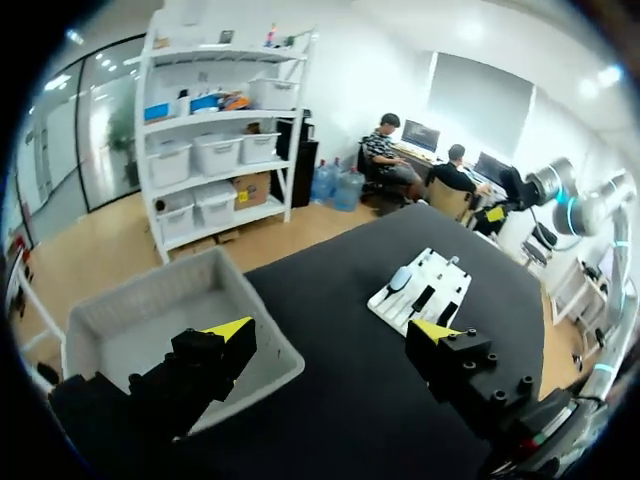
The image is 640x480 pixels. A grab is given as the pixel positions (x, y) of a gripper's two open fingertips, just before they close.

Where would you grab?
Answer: [[389, 276], [406, 289]]

